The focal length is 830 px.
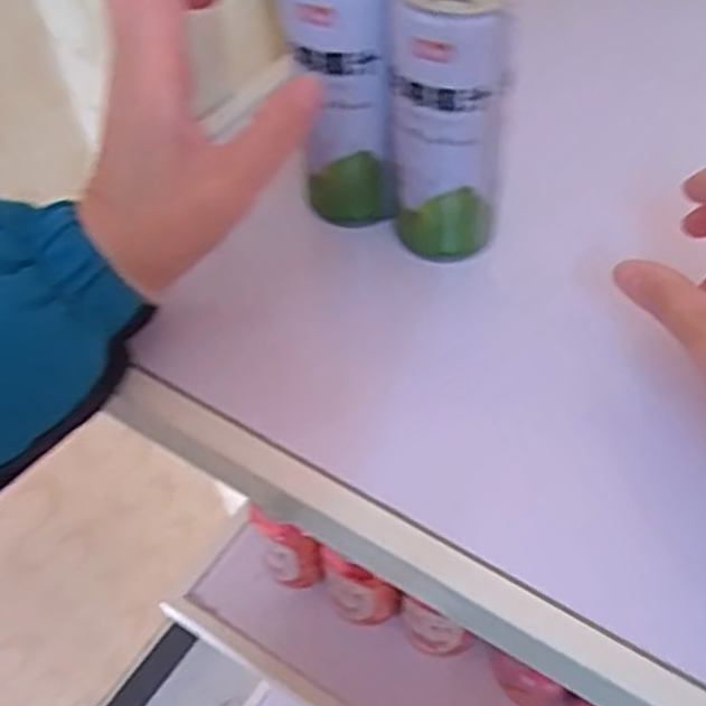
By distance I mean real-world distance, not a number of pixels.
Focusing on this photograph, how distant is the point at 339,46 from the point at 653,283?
0.527ft

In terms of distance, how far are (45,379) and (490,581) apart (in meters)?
0.19

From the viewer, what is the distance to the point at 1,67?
690 mm

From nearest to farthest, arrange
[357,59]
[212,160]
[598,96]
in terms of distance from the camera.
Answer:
1. [212,160]
2. [357,59]
3. [598,96]

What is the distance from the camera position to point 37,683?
1.11m

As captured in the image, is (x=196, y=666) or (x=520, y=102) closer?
(x=520, y=102)

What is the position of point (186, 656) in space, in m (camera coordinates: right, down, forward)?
(-0.266, 0.492, 1.368)

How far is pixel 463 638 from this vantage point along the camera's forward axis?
2.106ft

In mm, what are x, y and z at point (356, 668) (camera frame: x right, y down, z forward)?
(4, 250, 656)

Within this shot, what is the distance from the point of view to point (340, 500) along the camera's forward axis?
0.34 metres

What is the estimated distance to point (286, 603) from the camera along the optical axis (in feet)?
2.23

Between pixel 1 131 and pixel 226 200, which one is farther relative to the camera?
pixel 1 131

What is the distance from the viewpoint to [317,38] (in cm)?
34.9

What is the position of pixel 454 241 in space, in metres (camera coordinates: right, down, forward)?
(0.050, -0.053, 0.399)

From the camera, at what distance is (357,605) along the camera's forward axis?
24.48 inches

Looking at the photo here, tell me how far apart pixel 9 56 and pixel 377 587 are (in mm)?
505

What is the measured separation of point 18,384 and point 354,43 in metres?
0.19

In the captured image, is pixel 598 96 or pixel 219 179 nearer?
pixel 219 179

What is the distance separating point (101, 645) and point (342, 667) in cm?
66.7

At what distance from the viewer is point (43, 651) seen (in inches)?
43.57

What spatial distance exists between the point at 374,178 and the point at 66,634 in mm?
948

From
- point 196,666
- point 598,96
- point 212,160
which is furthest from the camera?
point 196,666

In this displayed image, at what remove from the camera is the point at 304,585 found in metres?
0.68
